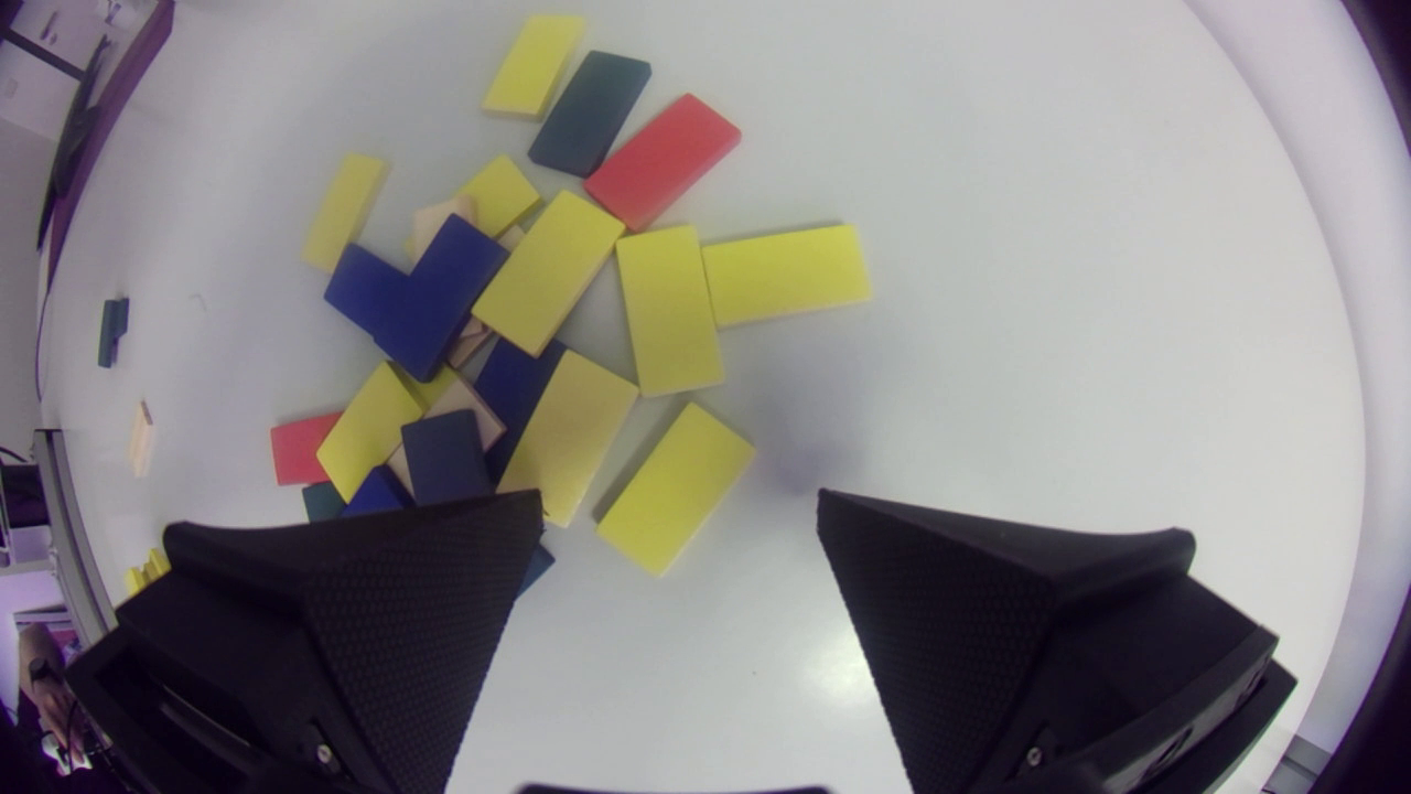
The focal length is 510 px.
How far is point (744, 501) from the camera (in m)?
0.127
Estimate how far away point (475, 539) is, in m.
0.085
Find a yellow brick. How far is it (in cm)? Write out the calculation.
Pixel: (698, 461)
Edges: (626, 556), (724, 425)
Size in pixels = √((724 - 626)² + (556 - 425)²) = 164 px
Physical size ≈ 4.2 cm
Depth = focal length · physical size / size in pixels = 510 · 4.2 / 164 = 13.1 cm
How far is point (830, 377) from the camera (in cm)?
12.8
